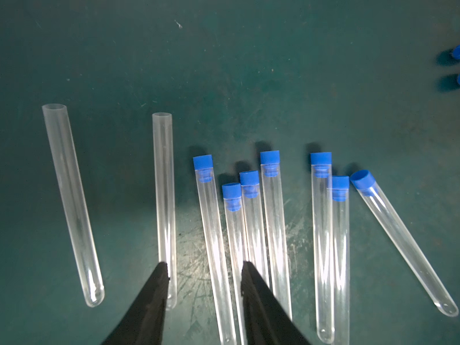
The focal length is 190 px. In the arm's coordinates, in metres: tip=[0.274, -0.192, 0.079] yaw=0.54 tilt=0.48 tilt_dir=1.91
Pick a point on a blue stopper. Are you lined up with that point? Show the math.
Blue stopper: pixel (363, 181)
Going straight down, the gripper lands at: (197, 232)
Gap right in the picture ≈ 0.143 m
Gap up in the picture ≈ 0.038 m
Picture right, in the arm's axes = (cos(yaw), sin(yaw)) = (cos(0.54), sin(0.54)) = (0.858, 0.514)
Picture up, in the arm's axes = (-sin(yaw), cos(yaw)) = (-0.514, 0.858)
Move = gap right × picture right + gap up × picture up = 0.143 × (0.858, 0.514) + 0.038 × (-0.514, 0.858) = (0.103, 0.106) m
Goal = tip + move = (0.274, -0.192) + (0.103, 0.106) = (0.377, -0.086) m
Distance to move = √(0.103² + 0.106²) = 0.148 m
Lined up (within 0.02 m)? 0.148 ≥ 0.02, so no
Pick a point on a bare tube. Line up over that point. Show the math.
Bare tube: pixel (162, 121)
Going straight down, the gripper lands at: (197, 232)
Gap right in the picture ≈ -0.027 m
Gap up in the picture ≈ 0.085 m
Picture right, in the arm's axes = (cos(yaw), sin(yaw)) = (cos(0.54), sin(0.54)) = (0.858, 0.514)
Picture up, in the arm's axes = (-sin(yaw), cos(yaw)) = (-0.514, 0.858)
Move = gap right × picture right + gap up × picture up = -0.027 × (0.858, 0.514) + 0.085 × (-0.514, 0.858) = (-0.067, 0.059) m
Goal = tip + move = (0.274, -0.192) + (-0.067, 0.059) = (0.207, -0.133) m
Distance to move = √((-0.067)² + 0.059²) = 0.089 m
Lined up to begin with (within 0.02 m)? 0.089 ≥ 0.02, so no
